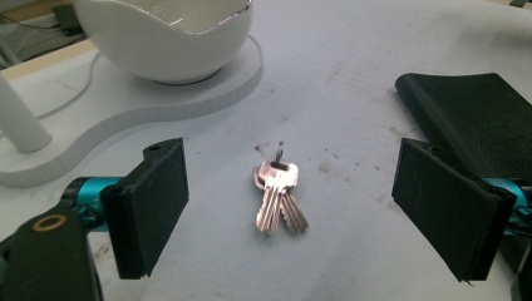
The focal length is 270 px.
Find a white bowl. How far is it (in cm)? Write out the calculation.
Position in the image: (171, 40)
Opposite edges: (93, 42), (244, 42)
Size in pixels = 244 - 93 = 151 px
Physical size ≈ 11.3 cm
Depth = focal length · physical size / size in pixels = 270 · 11.3 / 151 = 20.2 cm
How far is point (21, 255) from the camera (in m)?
0.05
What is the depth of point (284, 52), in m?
0.31
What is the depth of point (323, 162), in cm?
20.1
